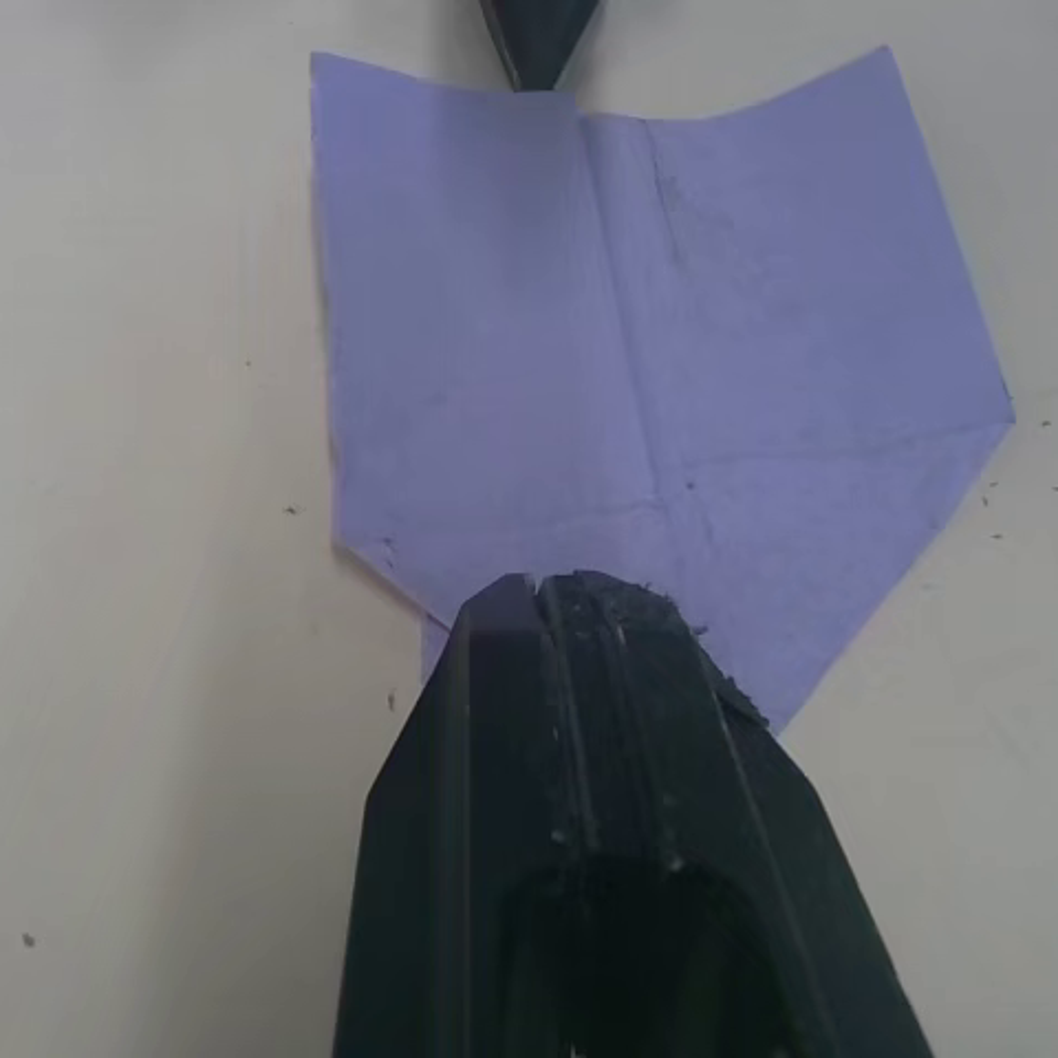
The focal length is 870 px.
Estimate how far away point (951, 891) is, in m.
0.091
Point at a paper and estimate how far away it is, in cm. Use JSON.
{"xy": [679, 358], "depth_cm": 11.7}
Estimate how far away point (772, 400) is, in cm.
11.5
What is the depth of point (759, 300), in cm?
12.4
